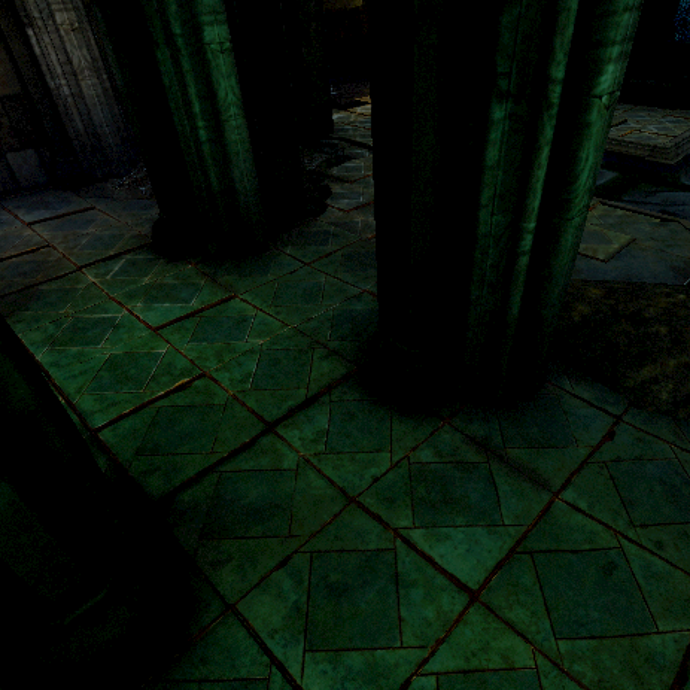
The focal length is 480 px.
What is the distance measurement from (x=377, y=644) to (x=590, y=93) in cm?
256

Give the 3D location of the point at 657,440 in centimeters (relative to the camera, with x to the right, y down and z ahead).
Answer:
(194, 59, 275)

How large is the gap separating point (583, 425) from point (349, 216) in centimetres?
429

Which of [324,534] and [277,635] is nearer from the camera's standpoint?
[277,635]

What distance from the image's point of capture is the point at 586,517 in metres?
2.39

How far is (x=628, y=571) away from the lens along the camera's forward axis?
213 centimetres

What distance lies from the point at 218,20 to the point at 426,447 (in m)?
3.66

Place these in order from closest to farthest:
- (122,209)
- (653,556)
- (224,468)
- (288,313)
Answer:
(653,556) < (224,468) < (288,313) < (122,209)

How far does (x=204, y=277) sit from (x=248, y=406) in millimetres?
1967

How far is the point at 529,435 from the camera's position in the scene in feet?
9.43

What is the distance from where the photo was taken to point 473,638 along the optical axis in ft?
6.38

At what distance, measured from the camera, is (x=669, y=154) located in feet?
26.1

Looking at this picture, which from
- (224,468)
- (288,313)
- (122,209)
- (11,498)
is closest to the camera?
(11,498)

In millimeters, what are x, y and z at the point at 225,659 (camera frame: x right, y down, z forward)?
(-509, 1360, 2026)

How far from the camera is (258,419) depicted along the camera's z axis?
3172 mm

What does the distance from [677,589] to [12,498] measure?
2716 millimetres

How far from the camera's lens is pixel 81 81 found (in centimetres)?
636

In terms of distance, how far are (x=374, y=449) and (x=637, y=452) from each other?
159cm

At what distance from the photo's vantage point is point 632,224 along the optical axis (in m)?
5.62

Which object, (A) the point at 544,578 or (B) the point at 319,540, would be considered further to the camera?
(B) the point at 319,540

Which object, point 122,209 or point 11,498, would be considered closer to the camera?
point 11,498

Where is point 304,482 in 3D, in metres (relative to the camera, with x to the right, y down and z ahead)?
(-0.23, 0.80, 2.74)

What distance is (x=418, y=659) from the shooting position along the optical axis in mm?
1925
